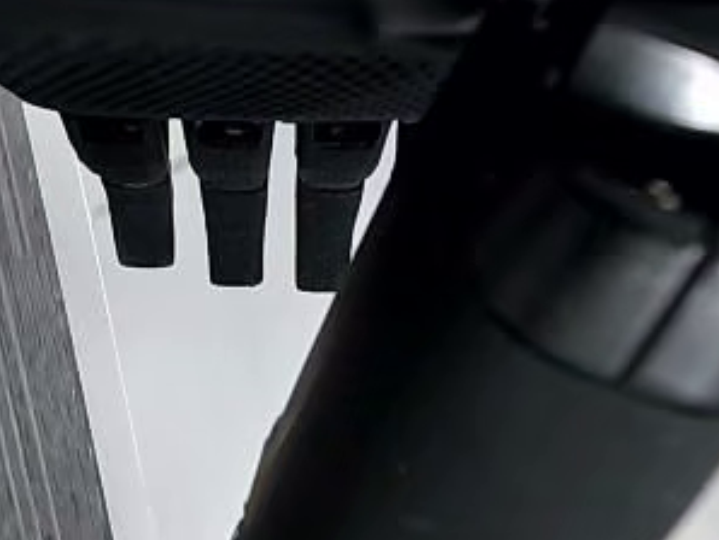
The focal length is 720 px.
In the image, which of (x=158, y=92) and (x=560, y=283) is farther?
(x=158, y=92)

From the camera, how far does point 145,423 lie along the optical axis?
0.53 metres

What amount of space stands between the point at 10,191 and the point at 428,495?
25.57 inches

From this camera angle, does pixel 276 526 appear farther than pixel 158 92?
No

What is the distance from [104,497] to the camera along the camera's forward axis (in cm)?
61.8

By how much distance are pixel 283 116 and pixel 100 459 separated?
23.78 inches

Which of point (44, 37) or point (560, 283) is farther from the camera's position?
point (44, 37)

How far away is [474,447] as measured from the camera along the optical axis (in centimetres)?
4.3

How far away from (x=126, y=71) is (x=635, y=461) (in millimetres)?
59

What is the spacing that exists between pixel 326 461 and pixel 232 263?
5.29 inches

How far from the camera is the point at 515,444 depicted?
0.04m

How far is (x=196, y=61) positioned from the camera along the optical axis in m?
0.07

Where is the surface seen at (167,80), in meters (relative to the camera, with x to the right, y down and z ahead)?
(-0.020, -0.020, 0.075)

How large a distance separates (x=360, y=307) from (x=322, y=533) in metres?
0.01

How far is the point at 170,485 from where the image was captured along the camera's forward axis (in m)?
0.52

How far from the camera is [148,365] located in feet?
1.69

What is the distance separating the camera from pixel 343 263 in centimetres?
15.9

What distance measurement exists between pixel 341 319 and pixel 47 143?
619 mm

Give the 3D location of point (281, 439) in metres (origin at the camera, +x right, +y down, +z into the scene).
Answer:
(-0.006, 0.013, 0.052)

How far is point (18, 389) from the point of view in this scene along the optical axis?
585 mm

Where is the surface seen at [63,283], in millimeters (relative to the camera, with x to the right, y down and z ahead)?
(-261, 11, 614)
